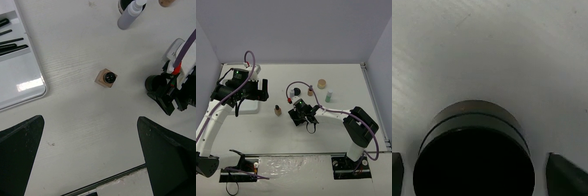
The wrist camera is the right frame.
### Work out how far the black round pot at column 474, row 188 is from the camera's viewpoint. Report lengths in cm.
12.5

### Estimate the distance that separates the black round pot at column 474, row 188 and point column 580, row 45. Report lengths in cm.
7.4

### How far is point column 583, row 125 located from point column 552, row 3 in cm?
5.4

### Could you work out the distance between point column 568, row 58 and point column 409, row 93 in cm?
7.0

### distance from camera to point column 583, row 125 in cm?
15.5

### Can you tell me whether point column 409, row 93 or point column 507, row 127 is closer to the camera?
point column 507, row 127

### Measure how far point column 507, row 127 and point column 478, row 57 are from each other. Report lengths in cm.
3.6

